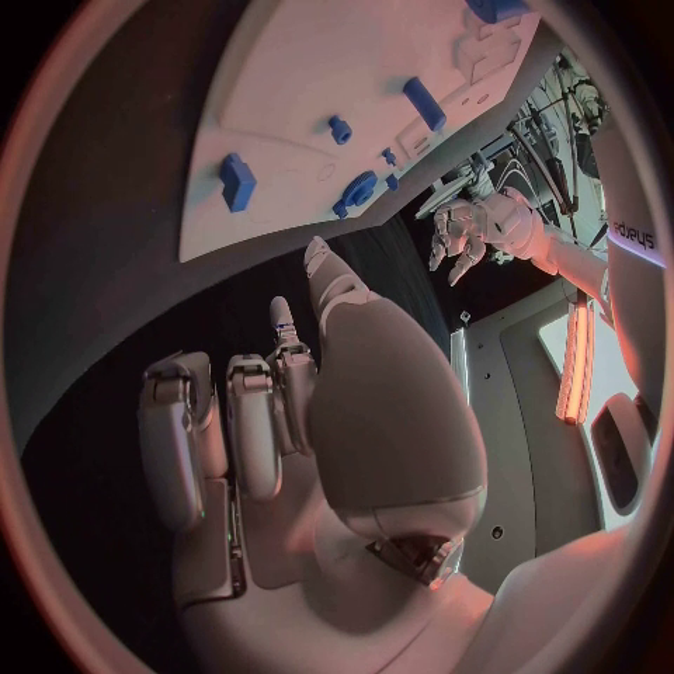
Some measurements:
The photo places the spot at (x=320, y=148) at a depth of 0.14 meters.
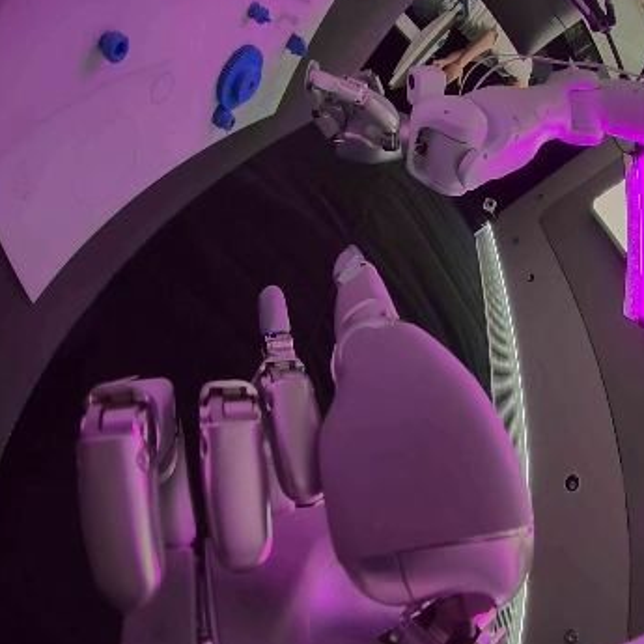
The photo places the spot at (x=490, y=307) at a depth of 1.92 meters.
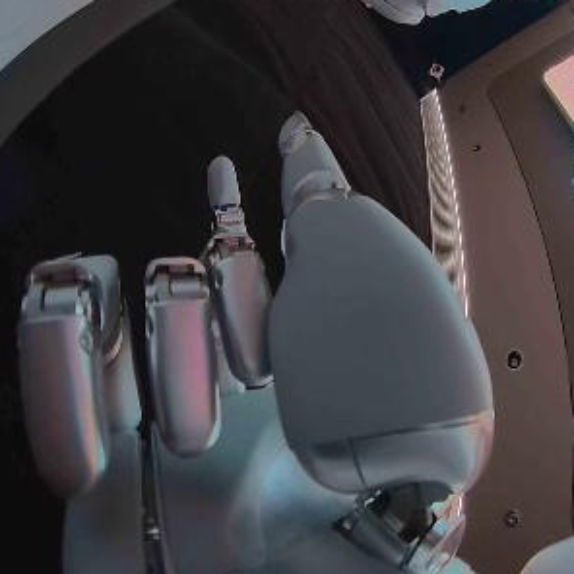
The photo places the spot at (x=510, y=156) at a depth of 1.36 meters.
